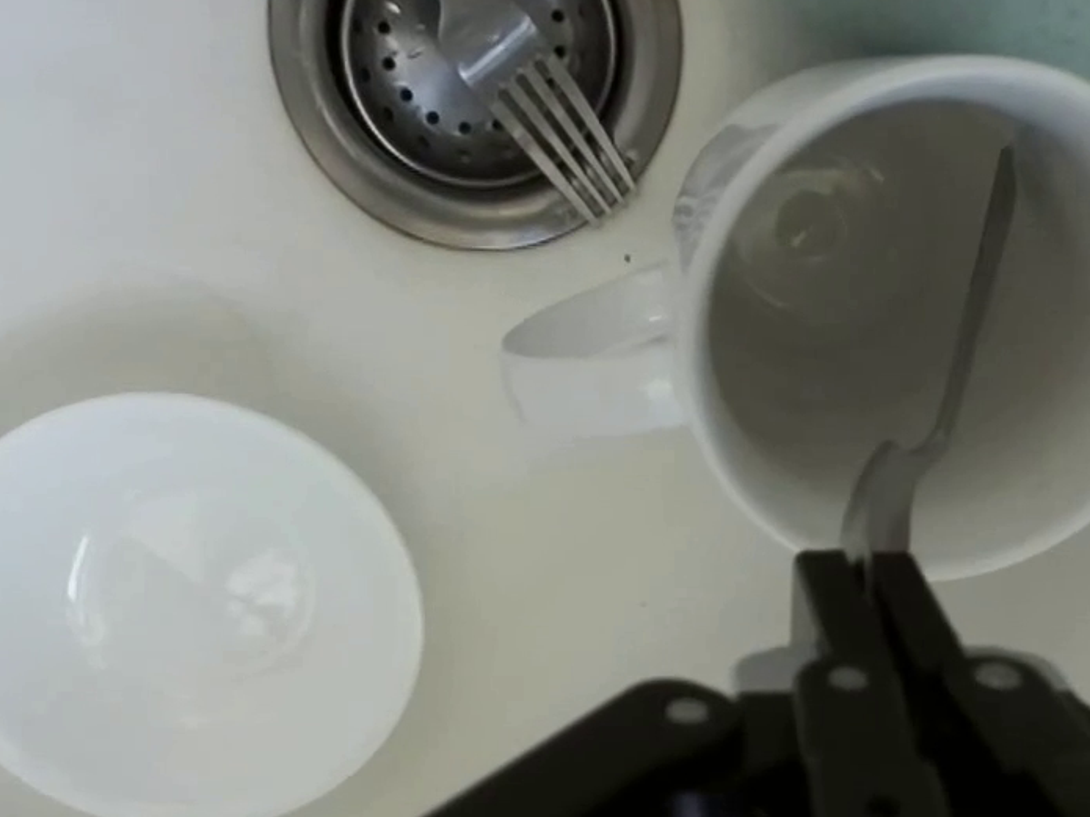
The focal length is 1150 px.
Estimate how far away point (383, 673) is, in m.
0.359
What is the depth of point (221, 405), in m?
0.332
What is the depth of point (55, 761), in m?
0.347
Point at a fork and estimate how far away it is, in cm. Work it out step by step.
Pixel: (493, 41)
Endpoints: (460, 74), (529, 17)
Apparent size = sqrt((529 - 460)^2 + (74 - 17)^2) = 89 px
Real size: about 2.6 cm
Distance = focal length * real size / apparent size = 1150 * 2.6 / 89 = 33.6 cm
